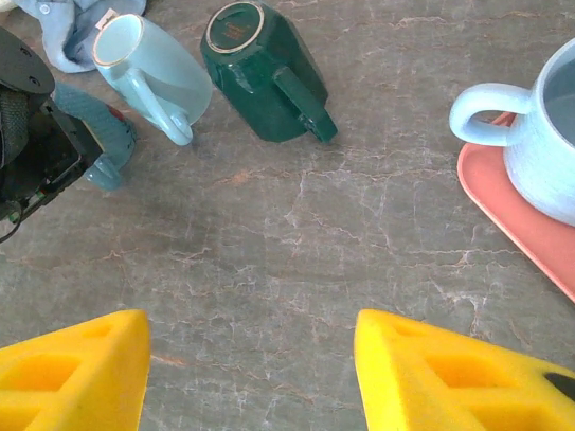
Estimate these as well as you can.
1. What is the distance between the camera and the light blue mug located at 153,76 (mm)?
Approximately 368 millimetres.
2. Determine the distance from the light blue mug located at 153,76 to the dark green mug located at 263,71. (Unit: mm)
Straight line: 118 millimetres.
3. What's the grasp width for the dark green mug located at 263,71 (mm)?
Maybe 74 millimetres.
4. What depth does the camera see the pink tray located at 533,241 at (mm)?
Somewhere near 272 millimetres.
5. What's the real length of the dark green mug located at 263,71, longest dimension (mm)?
Probably 126 millimetres.
